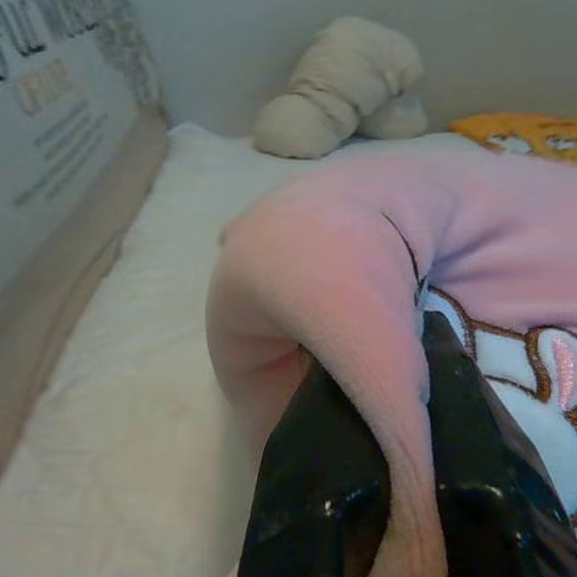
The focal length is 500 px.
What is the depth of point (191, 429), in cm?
42.3
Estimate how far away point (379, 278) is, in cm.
7.5
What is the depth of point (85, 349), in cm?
50.7
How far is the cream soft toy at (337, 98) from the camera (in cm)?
105.7
